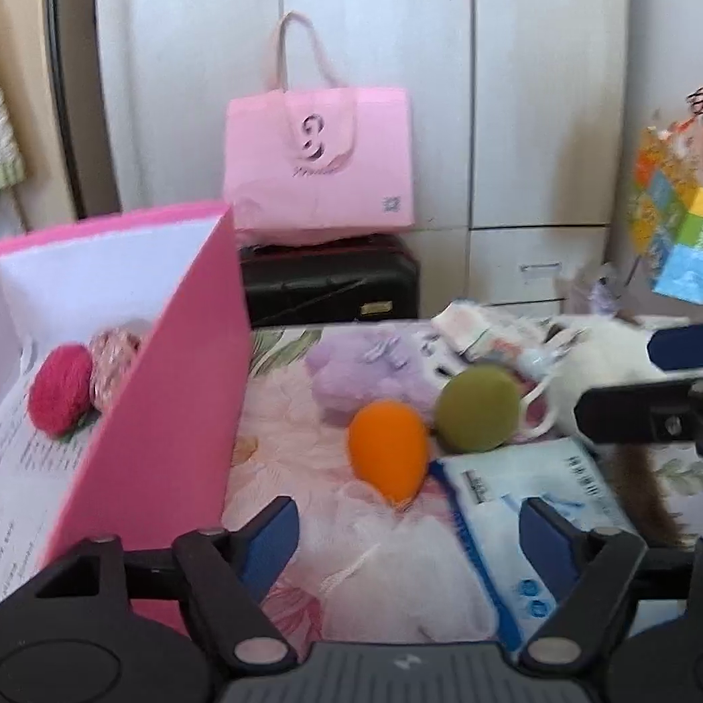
Which side border of the image, right or left, has more space between it and the blue tissue pack?
1. right
2. left
2
After rotating the image a quarter turn to the right, would the paler pink-and-white yarn ball @ (114,358) sit above or below the blue tissue pack?
1. below
2. above
2
If the camera were level and pointing due south, would the paler pink-and-white yarn ball @ (114,358) be toward the west or east?
1. west
2. east
2
On the horizontal interval spanning the centers of the red yarn ball @ (61,399) and the orange ball @ (389,449), which end, right or left, is the orange ball @ (389,449) at?
1. left
2. right
2
